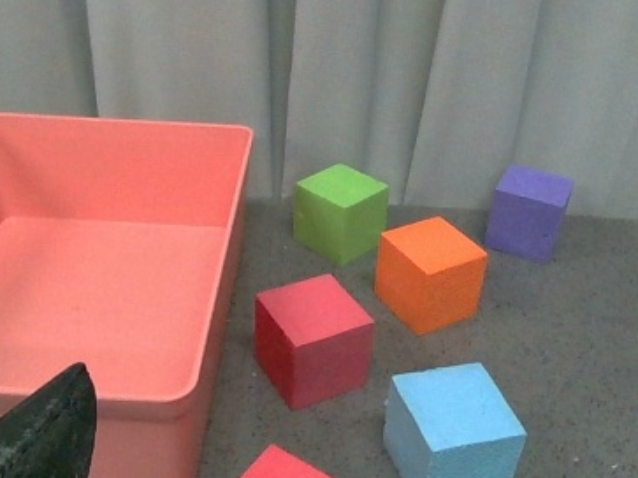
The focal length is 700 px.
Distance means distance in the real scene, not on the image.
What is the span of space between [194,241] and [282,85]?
173 mm

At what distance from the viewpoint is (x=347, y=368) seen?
474 millimetres

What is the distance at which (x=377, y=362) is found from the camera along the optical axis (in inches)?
20.42

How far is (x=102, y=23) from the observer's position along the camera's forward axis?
0.64 metres

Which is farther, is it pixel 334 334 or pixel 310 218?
pixel 310 218

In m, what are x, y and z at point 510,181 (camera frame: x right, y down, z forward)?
(0.175, -0.052, 0.643)

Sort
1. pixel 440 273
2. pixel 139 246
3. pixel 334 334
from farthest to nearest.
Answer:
pixel 139 246 > pixel 440 273 > pixel 334 334

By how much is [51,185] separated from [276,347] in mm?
300

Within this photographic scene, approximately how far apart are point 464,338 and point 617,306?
0.15m

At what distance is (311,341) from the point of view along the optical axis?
44.2cm

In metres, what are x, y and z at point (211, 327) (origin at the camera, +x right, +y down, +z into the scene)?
(-0.062, 0.051, 0.402)

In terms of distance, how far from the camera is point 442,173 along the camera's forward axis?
0.70 m

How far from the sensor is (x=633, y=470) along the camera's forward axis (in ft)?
1.46

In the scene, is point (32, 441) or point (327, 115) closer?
point (32, 441)

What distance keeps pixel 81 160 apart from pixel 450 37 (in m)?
0.34

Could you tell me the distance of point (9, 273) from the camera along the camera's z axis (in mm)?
580

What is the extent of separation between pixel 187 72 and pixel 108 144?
4.07 inches

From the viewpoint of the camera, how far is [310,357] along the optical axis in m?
0.45

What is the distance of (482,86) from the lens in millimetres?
650

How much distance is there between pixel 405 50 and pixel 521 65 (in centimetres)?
10.6

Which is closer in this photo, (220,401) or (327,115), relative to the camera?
(220,401)

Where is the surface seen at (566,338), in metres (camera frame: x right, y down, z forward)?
(0.197, 0.080, 0.556)

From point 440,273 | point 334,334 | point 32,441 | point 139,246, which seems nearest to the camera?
point 32,441
